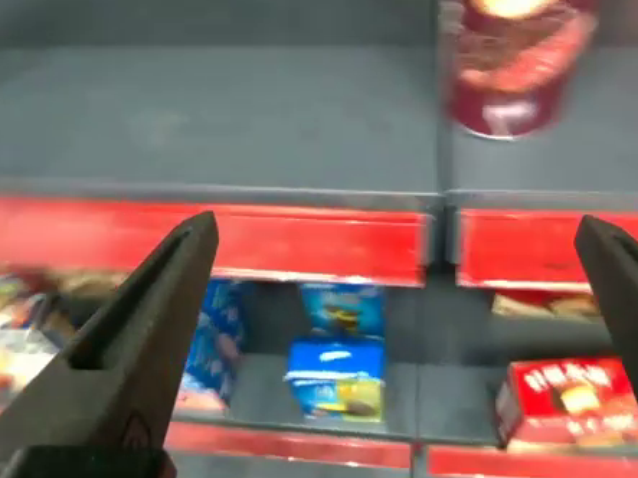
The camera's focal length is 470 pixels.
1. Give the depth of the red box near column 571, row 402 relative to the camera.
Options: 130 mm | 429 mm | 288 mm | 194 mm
429 mm
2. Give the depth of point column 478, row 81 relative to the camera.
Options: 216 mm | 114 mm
216 mm
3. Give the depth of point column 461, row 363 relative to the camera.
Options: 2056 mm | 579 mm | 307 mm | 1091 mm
579 mm
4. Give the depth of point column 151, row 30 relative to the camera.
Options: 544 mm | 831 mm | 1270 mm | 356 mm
356 mm
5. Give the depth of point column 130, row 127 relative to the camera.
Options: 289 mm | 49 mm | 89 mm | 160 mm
289 mm
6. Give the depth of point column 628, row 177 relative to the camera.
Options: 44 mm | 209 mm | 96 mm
209 mm
